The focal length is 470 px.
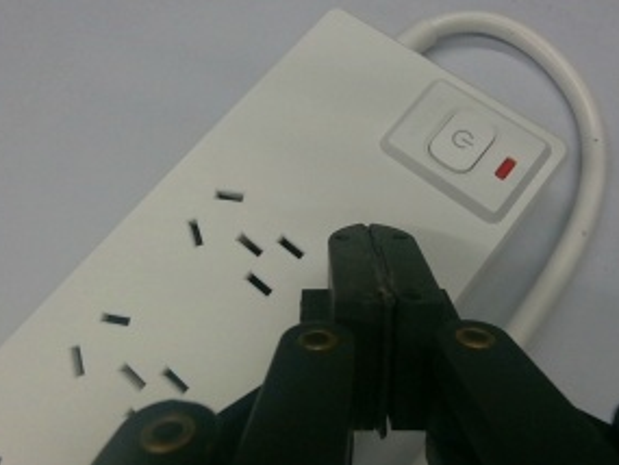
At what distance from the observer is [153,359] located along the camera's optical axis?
0.388 feet

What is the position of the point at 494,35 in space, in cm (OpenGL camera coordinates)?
(6.4, 6.8, -16.2)

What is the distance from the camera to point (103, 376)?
0.118 m

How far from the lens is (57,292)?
0.128m

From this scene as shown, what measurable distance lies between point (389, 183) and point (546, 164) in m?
0.042

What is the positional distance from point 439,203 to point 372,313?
5.6 centimetres

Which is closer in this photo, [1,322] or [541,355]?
[541,355]

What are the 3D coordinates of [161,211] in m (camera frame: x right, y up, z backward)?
(-0.041, 0.006, -0.132)

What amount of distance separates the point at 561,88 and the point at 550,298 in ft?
0.243

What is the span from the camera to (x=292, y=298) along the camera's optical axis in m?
0.119

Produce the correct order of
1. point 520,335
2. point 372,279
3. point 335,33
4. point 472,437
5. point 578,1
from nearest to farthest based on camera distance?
1. point 472,437
2. point 372,279
3. point 520,335
4. point 335,33
5. point 578,1

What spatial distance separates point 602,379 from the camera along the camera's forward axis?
0.127 m

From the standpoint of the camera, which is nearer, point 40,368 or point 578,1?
point 40,368

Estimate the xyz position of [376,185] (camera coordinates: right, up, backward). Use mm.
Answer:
(18, 13, -126)

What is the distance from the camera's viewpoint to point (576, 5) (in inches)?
6.52

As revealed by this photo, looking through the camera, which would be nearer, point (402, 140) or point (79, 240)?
point (402, 140)

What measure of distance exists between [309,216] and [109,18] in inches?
5.18

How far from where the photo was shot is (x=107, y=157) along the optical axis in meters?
0.170

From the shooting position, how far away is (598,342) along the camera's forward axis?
13.0 centimetres

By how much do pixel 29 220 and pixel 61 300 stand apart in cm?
5.4

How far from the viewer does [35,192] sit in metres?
0.168

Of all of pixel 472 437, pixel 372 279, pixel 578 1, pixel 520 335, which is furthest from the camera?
pixel 578 1

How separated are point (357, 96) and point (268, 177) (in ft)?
0.115
